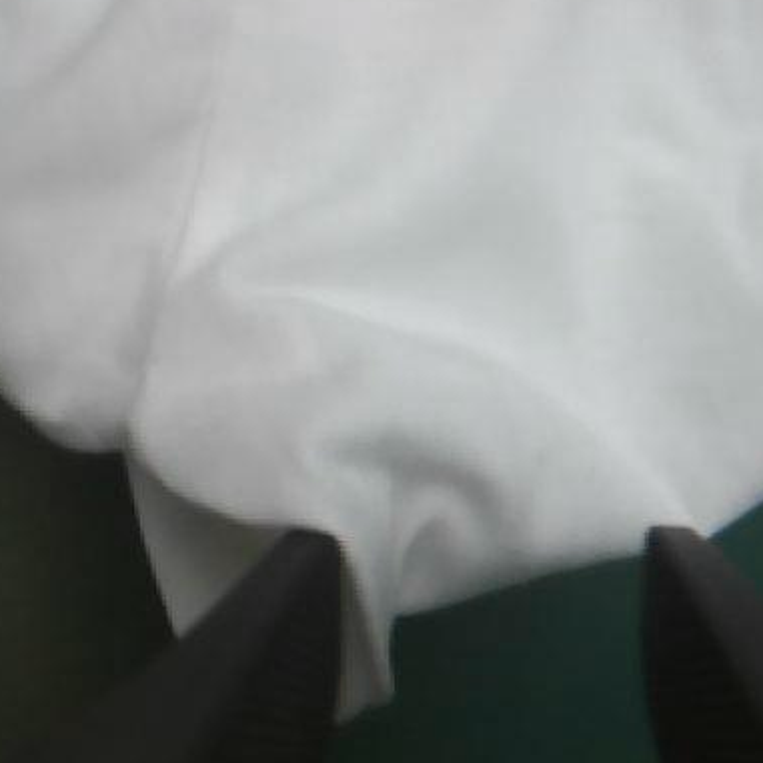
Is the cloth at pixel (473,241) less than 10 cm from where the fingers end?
Yes
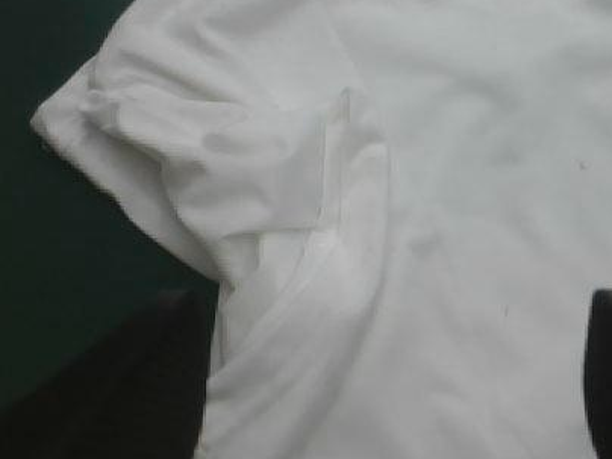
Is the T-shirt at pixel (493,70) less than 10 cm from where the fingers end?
No
